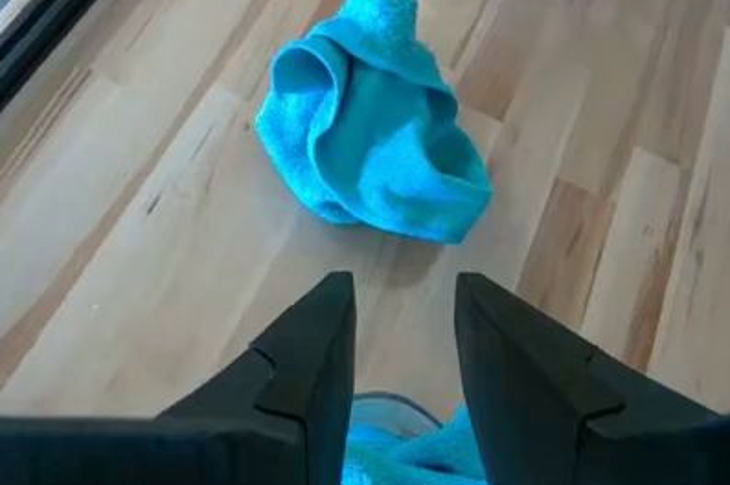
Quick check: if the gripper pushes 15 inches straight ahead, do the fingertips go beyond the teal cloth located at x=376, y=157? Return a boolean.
true
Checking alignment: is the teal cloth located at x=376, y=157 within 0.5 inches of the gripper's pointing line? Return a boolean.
false
